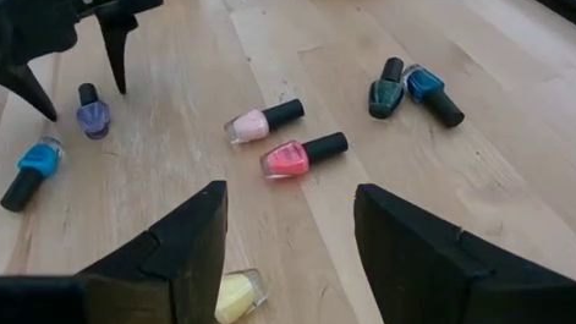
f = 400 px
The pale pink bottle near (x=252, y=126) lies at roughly 0.30m from the camera.
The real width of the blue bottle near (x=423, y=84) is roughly 0.02m.
